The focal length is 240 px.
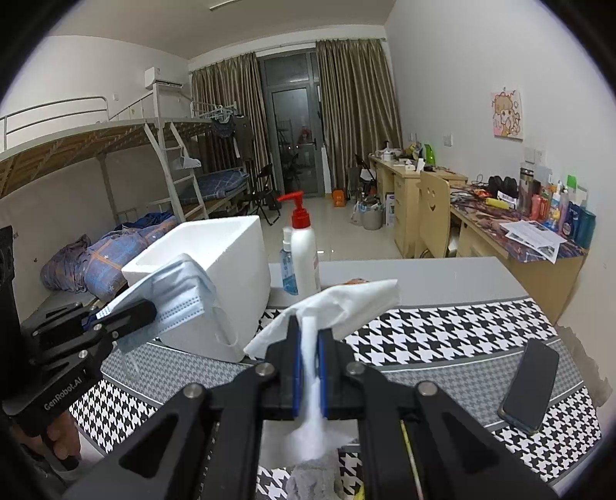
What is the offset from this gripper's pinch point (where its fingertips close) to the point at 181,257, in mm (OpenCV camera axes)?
(-98, -40, 34)

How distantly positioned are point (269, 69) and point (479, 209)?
12.842 ft

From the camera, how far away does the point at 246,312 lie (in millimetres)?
337

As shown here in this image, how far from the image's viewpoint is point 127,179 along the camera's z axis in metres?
2.067

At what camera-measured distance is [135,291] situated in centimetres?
13.6

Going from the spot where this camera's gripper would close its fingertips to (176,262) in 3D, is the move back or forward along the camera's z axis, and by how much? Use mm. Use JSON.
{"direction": "forward", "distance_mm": 28}

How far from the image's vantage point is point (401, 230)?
189.5 centimetres

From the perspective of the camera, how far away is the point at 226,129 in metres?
2.498

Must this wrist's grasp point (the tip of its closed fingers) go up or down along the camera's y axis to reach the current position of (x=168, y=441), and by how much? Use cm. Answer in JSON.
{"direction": "down", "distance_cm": 1.8}

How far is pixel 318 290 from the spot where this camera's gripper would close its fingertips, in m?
0.261

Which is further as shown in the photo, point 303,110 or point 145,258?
point 303,110

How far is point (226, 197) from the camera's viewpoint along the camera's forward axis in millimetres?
2926

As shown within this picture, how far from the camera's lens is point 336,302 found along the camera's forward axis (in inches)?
4.92

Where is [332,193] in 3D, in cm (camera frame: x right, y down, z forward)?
(38.7, -109.6, 366.3)

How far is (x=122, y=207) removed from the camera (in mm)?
2046

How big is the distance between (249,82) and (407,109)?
2467 millimetres

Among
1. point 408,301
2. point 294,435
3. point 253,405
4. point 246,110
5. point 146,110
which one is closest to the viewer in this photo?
point 253,405

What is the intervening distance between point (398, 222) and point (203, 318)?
1.976 meters

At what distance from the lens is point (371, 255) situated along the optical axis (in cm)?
207.7

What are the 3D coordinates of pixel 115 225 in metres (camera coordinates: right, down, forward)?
(-2.147, -0.403, 1.957)

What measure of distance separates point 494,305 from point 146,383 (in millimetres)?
622

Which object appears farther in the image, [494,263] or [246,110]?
[246,110]

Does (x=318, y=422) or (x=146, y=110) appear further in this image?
(x=146, y=110)

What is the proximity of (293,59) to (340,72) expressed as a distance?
2.771 ft

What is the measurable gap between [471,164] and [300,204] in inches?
69.76

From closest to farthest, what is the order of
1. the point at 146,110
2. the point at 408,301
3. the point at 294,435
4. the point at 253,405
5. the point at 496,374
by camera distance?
the point at 253,405 < the point at 294,435 < the point at 496,374 < the point at 408,301 < the point at 146,110

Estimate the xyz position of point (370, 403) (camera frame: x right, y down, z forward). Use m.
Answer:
(0.019, 0.044, 0.062)
